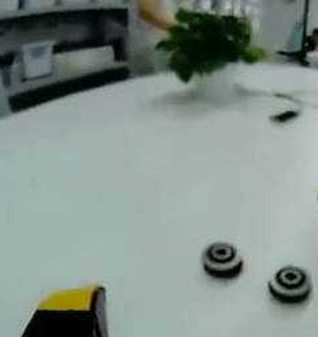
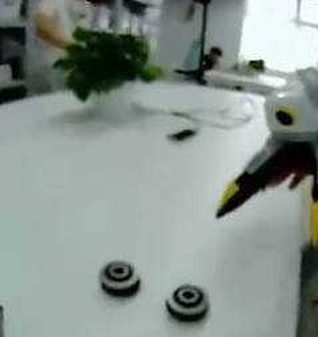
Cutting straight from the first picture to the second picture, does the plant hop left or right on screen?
left
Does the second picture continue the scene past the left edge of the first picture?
no
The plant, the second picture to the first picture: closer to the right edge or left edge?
right edge
